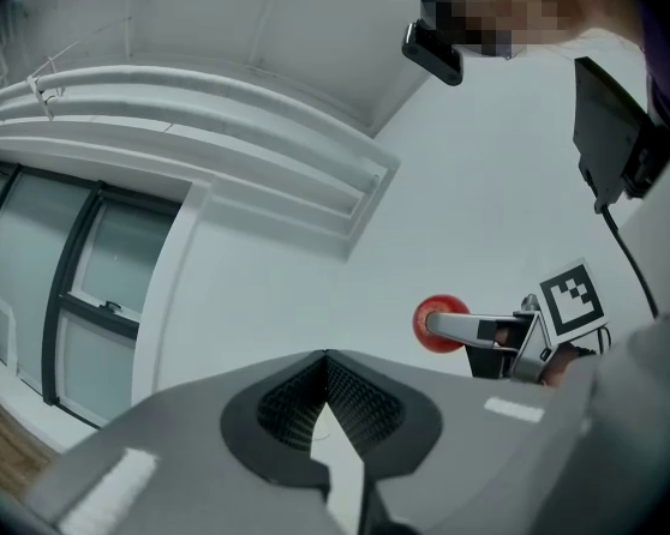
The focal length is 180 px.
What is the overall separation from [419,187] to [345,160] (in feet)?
1.514

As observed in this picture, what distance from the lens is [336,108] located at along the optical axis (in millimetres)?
1587

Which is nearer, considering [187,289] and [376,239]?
[187,289]

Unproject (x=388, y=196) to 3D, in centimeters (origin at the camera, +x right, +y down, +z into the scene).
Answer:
(31.7, -42.2, 100.7)

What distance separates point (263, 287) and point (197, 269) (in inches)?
13.72

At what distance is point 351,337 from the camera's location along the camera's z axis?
38.05 inches

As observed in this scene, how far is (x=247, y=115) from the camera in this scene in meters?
0.756

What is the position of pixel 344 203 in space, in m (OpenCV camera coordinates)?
(0.068, -0.479, 1.301)

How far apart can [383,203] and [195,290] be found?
1124 mm

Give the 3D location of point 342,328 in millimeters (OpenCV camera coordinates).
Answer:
(48, 364, 1054)

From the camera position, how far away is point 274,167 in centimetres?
99.6

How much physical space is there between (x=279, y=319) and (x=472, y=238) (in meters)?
0.927

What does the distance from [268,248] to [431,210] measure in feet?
2.780

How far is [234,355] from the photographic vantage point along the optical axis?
0.745 m

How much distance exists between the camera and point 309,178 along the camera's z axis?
3.557ft

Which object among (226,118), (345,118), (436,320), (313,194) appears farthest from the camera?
(345,118)

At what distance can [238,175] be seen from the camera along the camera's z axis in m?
0.982

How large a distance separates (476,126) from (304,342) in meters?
1.352

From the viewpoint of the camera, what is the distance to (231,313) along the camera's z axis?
0.792 meters

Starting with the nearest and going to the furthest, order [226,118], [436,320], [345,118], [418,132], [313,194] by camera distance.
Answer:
[436,320]
[226,118]
[418,132]
[313,194]
[345,118]

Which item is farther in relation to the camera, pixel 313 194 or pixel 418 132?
pixel 313 194

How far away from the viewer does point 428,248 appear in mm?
698

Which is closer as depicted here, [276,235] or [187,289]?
[187,289]
